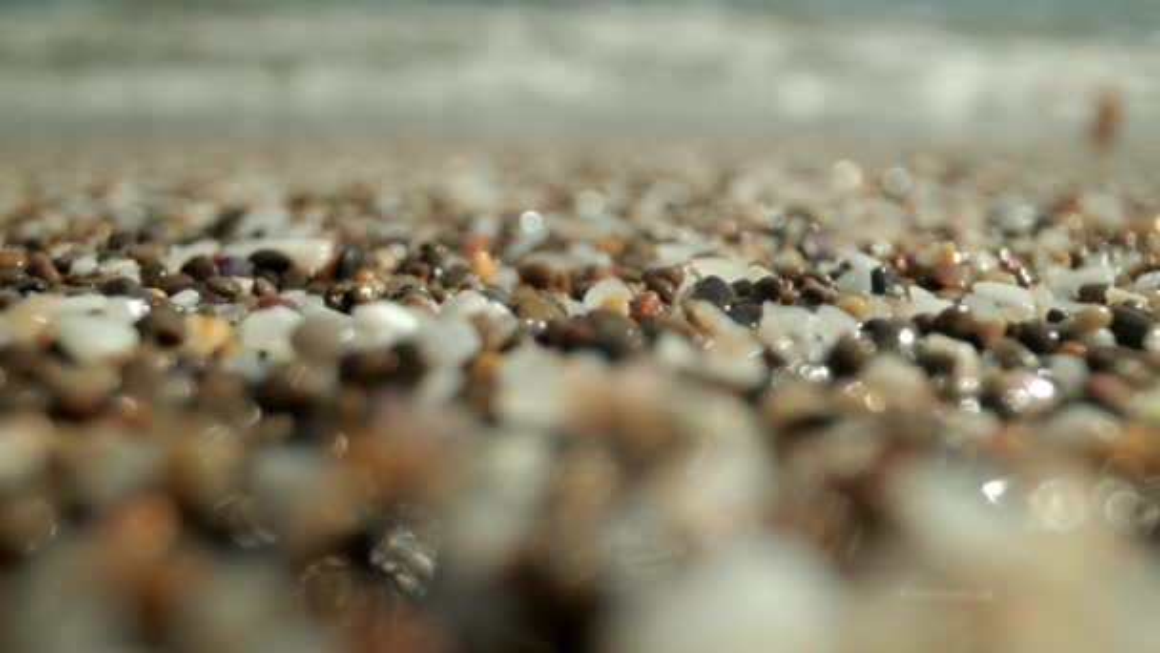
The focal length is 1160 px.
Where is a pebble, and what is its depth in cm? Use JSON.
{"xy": [290, 251], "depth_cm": 16.5}
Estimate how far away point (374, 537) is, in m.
0.106
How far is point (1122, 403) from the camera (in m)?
0.117
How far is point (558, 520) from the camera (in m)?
0.099
